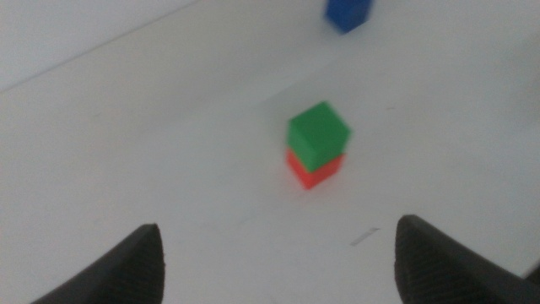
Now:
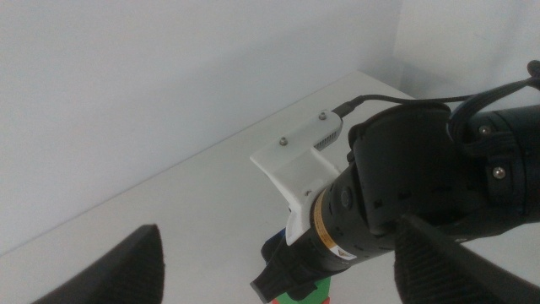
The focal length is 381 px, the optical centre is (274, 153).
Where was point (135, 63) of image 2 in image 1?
out of view
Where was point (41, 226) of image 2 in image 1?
[42, 58]
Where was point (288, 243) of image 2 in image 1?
moved
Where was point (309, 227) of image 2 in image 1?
moved
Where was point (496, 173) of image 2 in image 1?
moved
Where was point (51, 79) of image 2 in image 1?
out of view
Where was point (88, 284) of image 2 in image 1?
on the gripper
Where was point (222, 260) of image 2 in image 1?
[234, 106]
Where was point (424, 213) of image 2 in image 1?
moved
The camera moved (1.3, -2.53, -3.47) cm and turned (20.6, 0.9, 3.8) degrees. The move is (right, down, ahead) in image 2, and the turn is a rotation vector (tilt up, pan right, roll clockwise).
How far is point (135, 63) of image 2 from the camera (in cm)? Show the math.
Match in image 1: out of view, so can't triangulate
Estimated depth ≈ 55.4 cm
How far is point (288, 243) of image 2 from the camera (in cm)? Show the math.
Match in image 1: it moved, so can't triangulate
Estimated depth ≈ 30.4 cm
